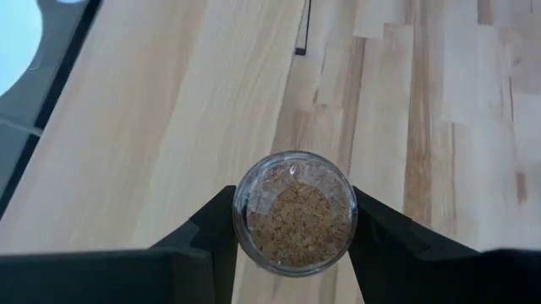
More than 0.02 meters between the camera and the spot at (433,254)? Yes.
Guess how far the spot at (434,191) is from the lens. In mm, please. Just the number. 341
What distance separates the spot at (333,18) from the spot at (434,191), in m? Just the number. 0.290
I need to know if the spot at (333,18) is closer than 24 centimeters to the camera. No.
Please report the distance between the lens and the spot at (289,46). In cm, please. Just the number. 23.9
